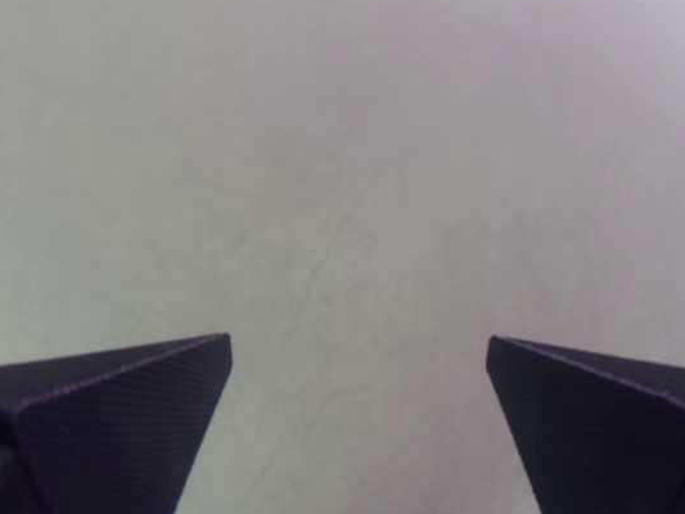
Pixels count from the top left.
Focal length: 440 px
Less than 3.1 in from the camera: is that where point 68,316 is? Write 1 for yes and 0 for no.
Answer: 0
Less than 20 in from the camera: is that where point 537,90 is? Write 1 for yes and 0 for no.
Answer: 1
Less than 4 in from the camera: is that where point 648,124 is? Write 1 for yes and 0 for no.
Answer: 0
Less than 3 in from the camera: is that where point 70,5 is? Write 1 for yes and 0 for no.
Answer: 0
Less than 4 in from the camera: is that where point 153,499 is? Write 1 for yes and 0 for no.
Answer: 1
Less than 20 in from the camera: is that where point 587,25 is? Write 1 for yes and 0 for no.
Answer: 1
